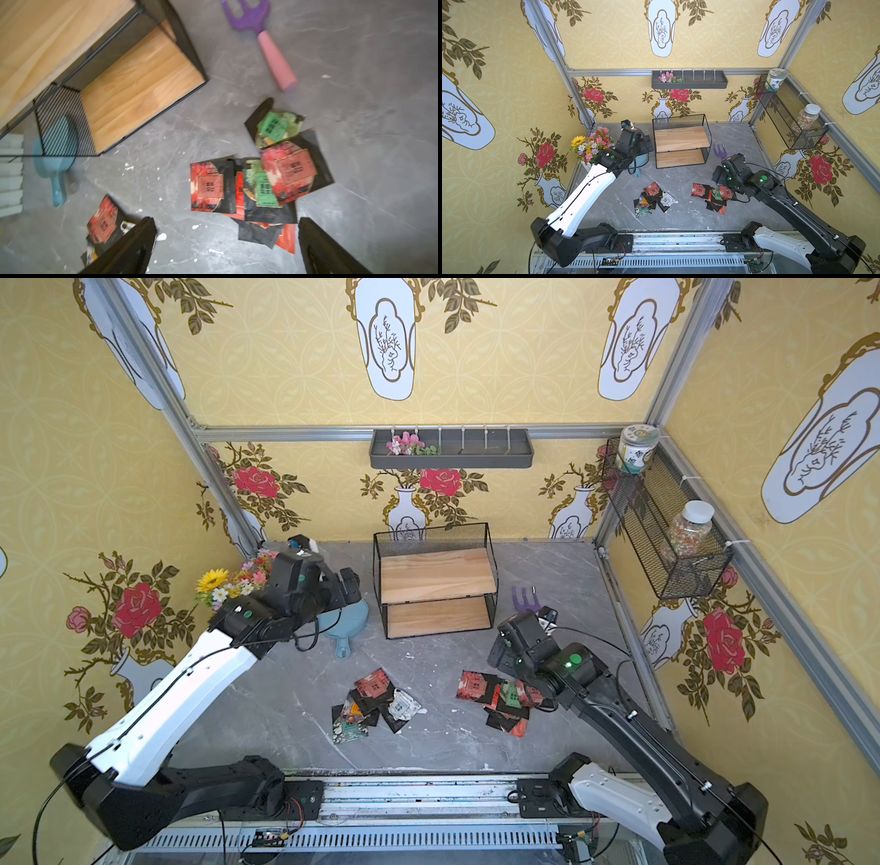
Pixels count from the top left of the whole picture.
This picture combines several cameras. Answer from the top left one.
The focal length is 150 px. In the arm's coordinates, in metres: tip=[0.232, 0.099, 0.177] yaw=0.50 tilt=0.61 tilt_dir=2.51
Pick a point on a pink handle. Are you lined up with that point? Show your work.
Pink handle: at (261, 36)
Going straight down, the gripper lands at: (253, 179)
Gap right in the image ≈ 0.016 m
Gap up in the image ≈ 0.224 m
Image right, in the arm's axes = (cos(yaw), sin(yaw)) = (cos(0.50), sin(0.50)) = (0.878, 0.479)
Image up, in the arm's axes = (-sin(yaw), cos(yaw)) = (-0.479, 0.878)
Move = gap right · image right + gap up · image up = 0.016 · (0.878, 0.479) + 0.224 · (-0.479, 0.878) = (-0.093, 0.204) m
Target = tip + move = (0.232, 0.099) + (-0.093, 0.204) = (0.139, 0.303) m
Distance to move = √((-0.093)² + 0.204²) = 0.224 m
Lined up (within 0.02 m)? 0.224 ≥ 0.02, so no
